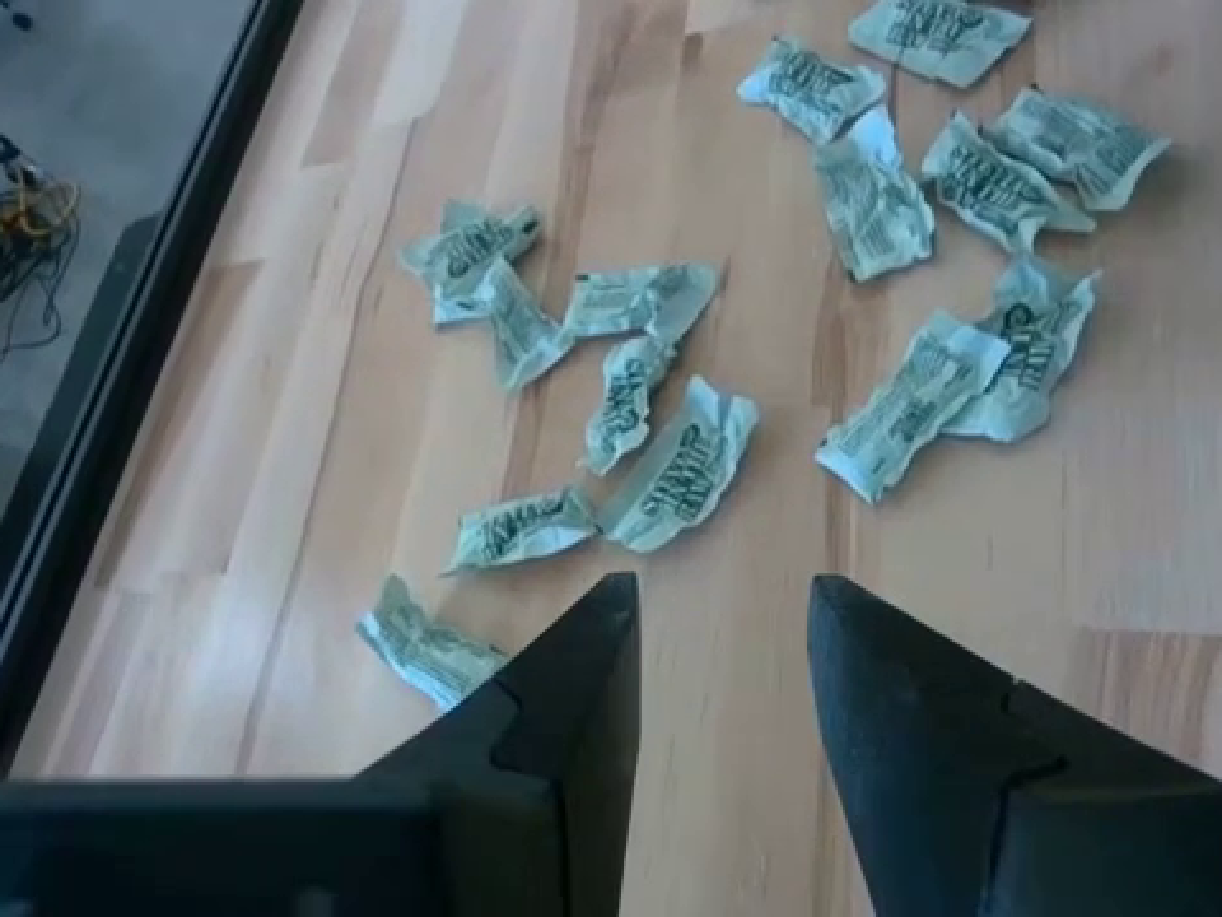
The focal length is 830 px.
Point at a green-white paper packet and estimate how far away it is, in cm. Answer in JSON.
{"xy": [670, 495], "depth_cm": 25.3}
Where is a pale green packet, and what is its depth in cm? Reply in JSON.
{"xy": [815, 90], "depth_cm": 28.8}
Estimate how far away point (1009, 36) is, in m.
0.267
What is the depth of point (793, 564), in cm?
23.3
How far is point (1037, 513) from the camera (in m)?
0.211
